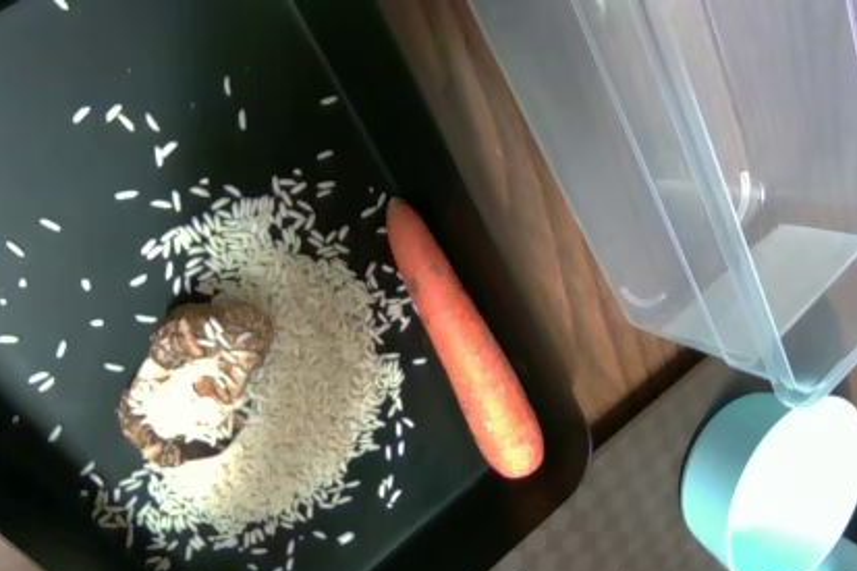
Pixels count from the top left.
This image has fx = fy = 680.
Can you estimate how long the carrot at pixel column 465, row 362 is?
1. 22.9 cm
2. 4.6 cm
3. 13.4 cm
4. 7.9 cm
3
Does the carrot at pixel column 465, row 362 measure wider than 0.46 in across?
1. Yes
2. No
1
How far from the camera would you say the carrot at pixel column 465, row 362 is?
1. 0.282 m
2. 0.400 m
1
